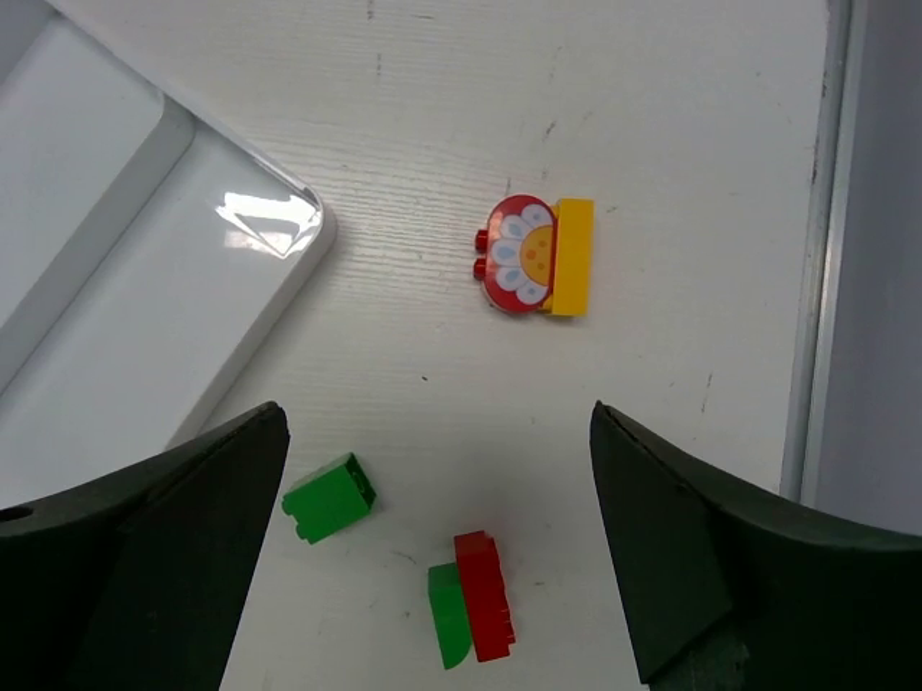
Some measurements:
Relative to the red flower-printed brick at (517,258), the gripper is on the left.
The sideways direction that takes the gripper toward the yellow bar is right.
